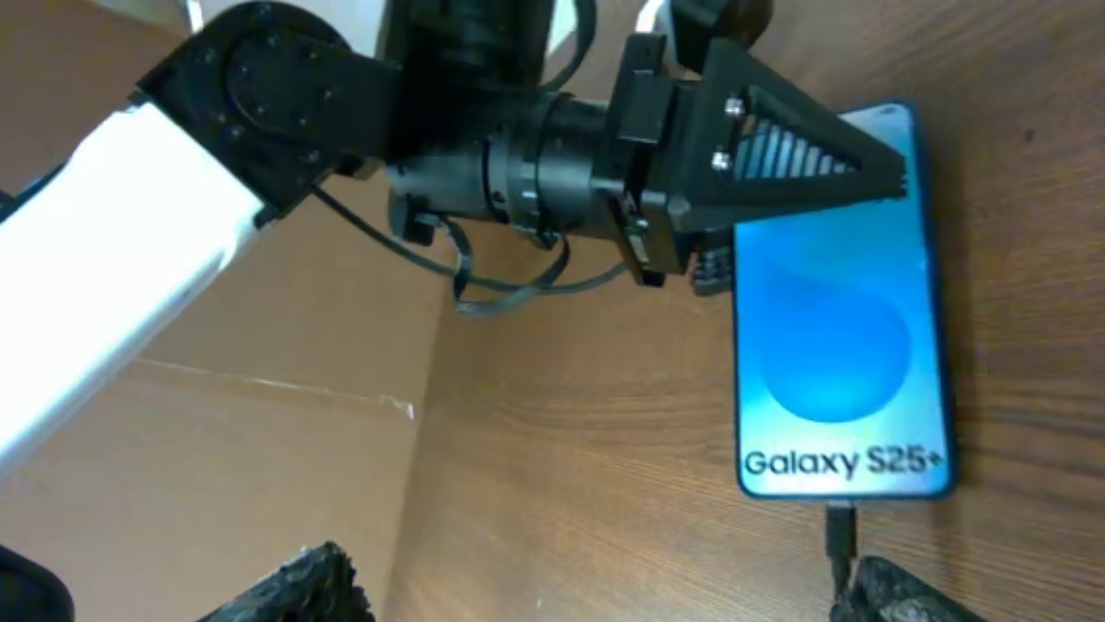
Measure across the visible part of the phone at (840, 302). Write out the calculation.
Real span: about 7.6 cm
Opposite edges: (736, 305), (937, 300)
Apparent span = sqrt((937 - 736)^2 + (305 - 300)^2) = 201 px
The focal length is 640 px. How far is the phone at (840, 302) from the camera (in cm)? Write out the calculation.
Depth = focal length * real span / apparent span = 640 * 7.6 / 201 = 24.2 cm
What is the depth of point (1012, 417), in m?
0.207
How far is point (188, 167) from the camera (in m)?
0.216
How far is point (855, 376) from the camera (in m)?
0.237
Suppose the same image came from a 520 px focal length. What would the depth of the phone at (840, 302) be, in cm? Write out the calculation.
Depth = focal length * real span / apparent span = 520 * 7.6 / 201 = 19.7 cm
